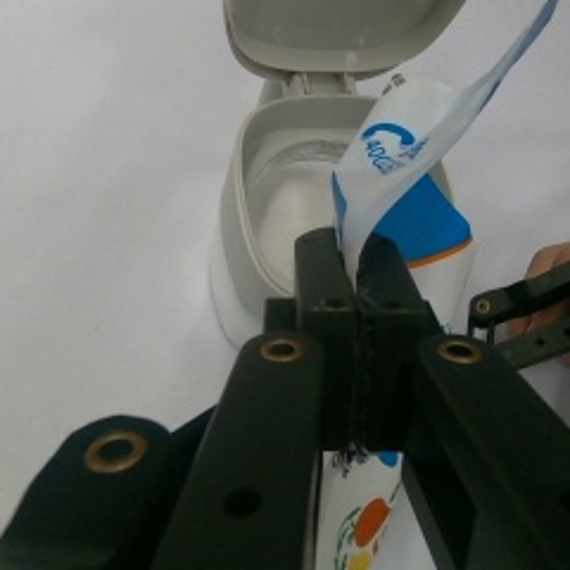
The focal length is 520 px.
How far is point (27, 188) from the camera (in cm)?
24.8
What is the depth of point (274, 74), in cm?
18.0
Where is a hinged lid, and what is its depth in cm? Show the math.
Pixel: (321, 36)
Opposite edges: (231, 39), (435, 39)
Size in pixels = 435 − 231 = 204 px
Actual size ≈ 6.9 cm
Depth = focal length × actual size ÷ size in pixels = 520 × 6.9 ÷ 204 = 17.6 cm
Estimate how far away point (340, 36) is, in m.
0.175
